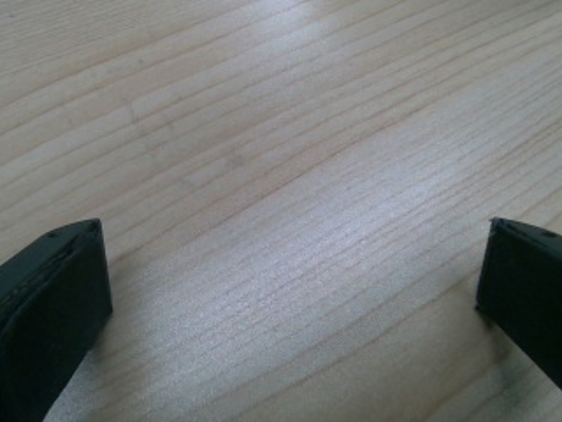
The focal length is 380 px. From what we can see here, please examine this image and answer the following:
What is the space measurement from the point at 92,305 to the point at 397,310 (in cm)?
7.2

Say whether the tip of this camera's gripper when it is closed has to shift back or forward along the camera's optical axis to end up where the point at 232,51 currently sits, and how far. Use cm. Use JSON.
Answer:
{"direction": "forward", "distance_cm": 2.2}

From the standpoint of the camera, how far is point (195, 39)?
0.137 metres

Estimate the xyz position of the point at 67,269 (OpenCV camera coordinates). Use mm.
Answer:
(-39, 11, 67)

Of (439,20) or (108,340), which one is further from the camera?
(439,20)

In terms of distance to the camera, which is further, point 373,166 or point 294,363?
point 373,166

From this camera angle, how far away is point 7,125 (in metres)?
0.117

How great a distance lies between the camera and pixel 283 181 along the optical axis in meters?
0.113

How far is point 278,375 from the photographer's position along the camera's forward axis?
9.0 cm

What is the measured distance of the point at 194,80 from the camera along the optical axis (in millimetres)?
129

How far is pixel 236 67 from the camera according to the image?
0.132m

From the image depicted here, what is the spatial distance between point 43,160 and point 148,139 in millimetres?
33

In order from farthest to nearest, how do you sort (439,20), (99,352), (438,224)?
(439,20) → (438,224) → (99,352)

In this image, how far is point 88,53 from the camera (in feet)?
0.433

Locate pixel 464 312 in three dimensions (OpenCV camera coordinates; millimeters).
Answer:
(46, 25, 99)

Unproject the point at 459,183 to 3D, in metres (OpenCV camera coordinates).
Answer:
(0.052, -0.008, 0.116)

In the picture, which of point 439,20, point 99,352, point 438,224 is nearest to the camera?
point 99,352

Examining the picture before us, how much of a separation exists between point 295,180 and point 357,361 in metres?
0.052

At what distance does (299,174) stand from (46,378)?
3.14 inches

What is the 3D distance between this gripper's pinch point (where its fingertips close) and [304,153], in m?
0.026

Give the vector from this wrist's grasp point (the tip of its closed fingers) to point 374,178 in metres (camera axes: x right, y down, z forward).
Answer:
(0.026, -0.017, 0.001)

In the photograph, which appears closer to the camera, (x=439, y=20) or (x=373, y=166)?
(x=373, y=166)

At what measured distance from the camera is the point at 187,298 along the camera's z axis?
0.317ft

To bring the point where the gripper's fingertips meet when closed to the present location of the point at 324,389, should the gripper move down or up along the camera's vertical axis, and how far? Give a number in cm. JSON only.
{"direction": "down", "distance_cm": 3.4}

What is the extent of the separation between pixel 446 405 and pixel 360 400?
0.064 feet

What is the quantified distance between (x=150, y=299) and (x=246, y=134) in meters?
0.057

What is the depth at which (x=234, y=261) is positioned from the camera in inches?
3.99
